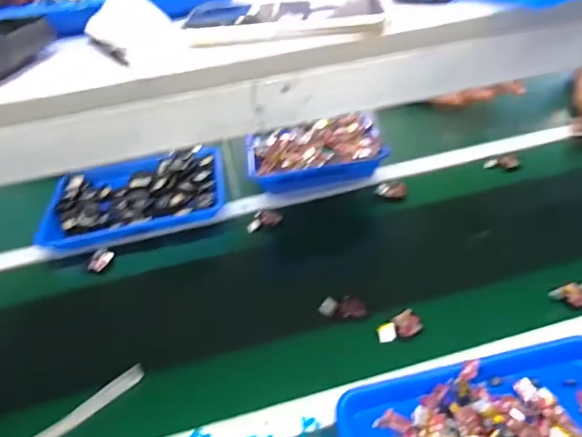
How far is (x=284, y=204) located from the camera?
842 millimetres

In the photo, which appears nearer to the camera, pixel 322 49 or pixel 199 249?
pixel 322 49

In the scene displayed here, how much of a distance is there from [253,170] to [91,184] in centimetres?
34.9

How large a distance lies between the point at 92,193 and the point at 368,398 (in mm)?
663

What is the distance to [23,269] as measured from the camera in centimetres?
79.1

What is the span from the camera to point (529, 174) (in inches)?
32.59

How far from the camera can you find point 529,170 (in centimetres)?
84.1

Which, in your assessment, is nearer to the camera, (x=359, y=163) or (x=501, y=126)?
(x=359, y=163)

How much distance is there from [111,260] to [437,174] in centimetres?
60.9

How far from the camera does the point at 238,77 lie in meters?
0.326

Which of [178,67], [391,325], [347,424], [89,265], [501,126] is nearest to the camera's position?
[178,67]

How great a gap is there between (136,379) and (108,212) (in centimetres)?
35.5

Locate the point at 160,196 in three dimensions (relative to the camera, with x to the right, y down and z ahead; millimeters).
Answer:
(-238, -41, 861)

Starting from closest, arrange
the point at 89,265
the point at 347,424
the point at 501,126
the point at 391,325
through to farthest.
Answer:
1. the point at 347,424
2. the point at 391,325
3. the point at 89,265
4. the point at 501,126

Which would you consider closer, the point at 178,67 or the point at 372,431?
the point at 178,67

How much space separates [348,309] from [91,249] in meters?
0.451

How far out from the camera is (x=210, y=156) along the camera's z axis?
0.978m

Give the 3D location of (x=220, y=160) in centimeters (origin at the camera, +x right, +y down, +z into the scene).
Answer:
(-14.1, -11.8, 94.4)

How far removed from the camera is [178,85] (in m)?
0.320

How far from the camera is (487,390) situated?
53.1 cm

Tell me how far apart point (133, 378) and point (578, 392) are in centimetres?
53.7

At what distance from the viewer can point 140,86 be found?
0.313m

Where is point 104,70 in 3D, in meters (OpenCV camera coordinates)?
(-0.126, -0.100, 0.319)
